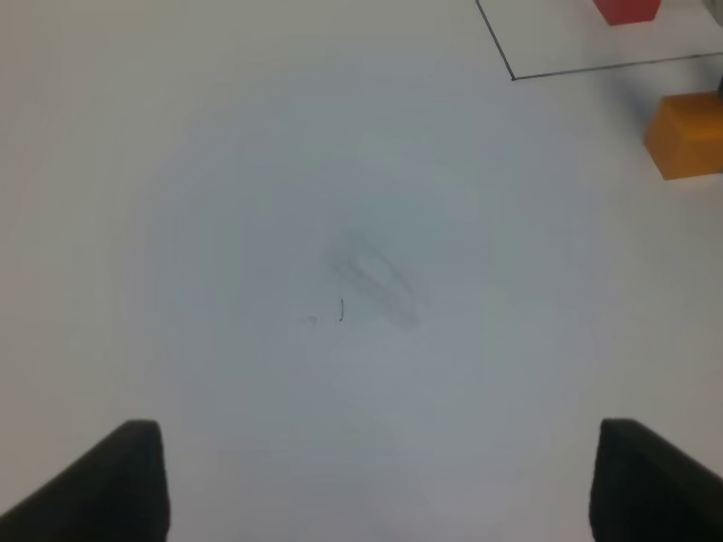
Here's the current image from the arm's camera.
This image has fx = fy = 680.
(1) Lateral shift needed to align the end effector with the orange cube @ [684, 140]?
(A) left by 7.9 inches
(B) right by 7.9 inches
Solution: B
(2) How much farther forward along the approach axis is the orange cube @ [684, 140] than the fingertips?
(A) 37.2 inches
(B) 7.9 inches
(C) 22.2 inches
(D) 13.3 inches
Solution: D
